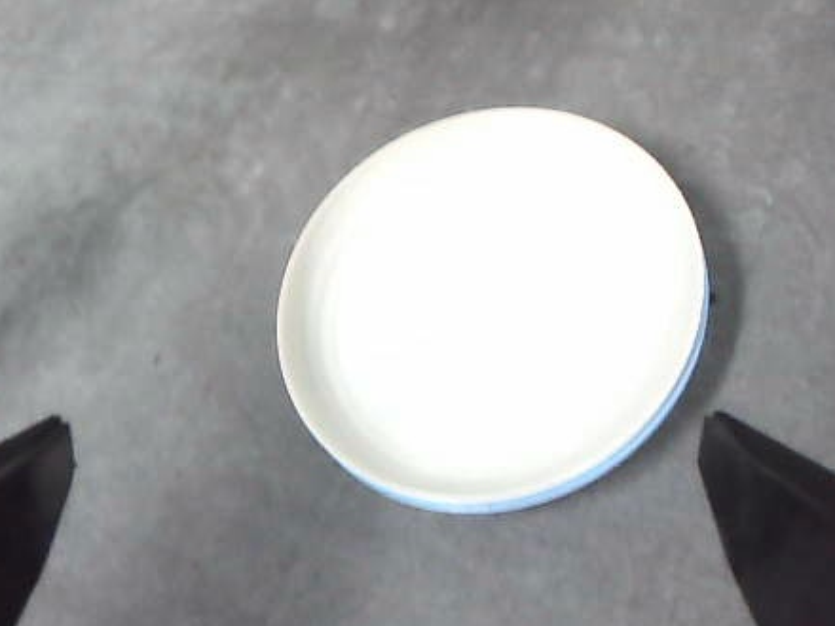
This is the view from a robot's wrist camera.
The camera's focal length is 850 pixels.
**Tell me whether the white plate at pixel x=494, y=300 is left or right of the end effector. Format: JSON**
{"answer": "right"}

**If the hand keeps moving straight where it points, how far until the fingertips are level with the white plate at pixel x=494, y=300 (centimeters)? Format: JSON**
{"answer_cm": 27.8}

